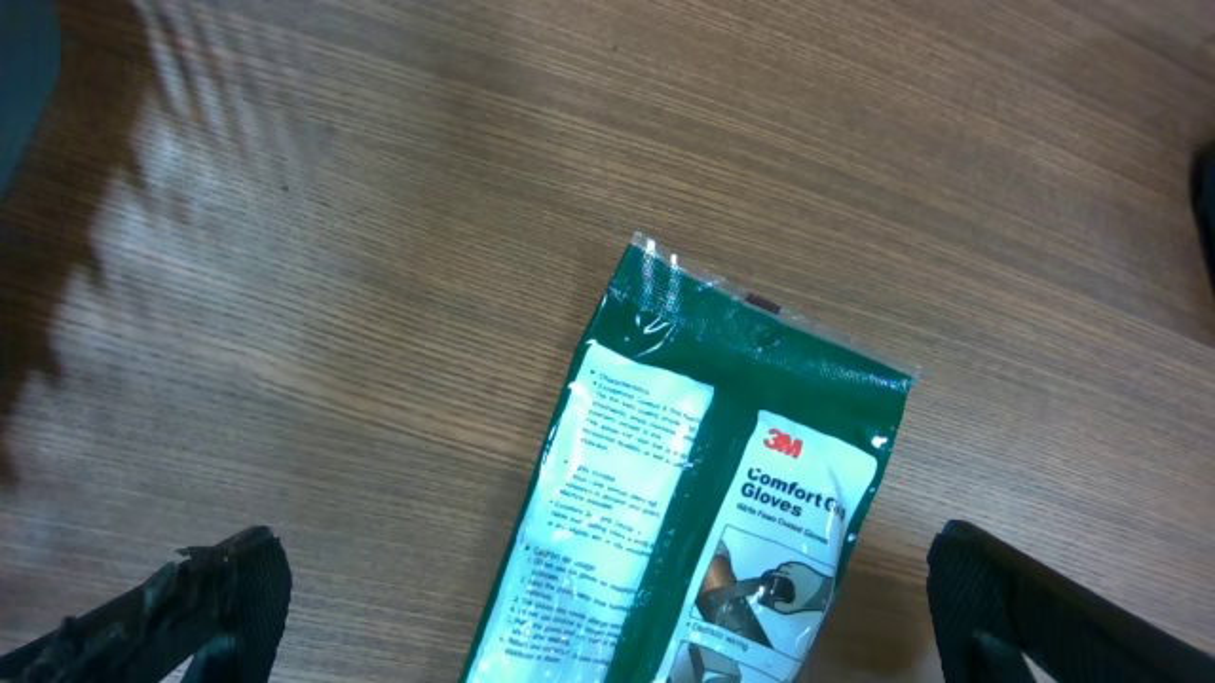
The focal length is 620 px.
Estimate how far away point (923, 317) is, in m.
0.276
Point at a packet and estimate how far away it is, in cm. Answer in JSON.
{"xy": [718, 444], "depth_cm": 23.7}
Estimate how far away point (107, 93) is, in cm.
21.5
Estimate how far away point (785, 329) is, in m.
0.248
